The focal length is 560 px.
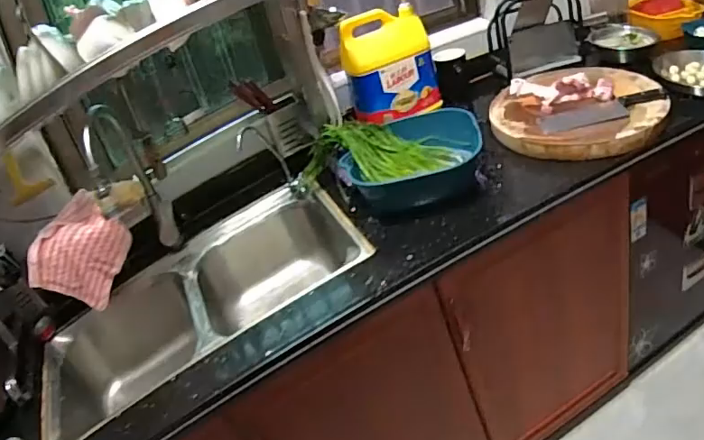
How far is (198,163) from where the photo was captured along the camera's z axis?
1.215 meters

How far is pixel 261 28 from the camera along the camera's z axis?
48.90 inches

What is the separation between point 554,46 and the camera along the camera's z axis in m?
1.319

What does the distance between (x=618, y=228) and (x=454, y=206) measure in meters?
0.367

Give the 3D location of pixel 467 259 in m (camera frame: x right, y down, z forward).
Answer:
(0.199, 0.068, 0.944)

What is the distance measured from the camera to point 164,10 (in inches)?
34.29

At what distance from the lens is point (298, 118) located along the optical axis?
50.33 inches

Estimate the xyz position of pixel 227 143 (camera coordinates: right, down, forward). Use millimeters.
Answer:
(-286, -171, 1227)

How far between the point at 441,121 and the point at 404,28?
0.245 m

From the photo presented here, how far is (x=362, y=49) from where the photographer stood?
3.889 feet

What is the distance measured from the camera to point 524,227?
0.966 meters

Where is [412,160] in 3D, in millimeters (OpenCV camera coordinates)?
(112, -114, 1060)

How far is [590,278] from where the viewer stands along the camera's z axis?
110.2 centimetres

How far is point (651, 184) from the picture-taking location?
1.046 metres
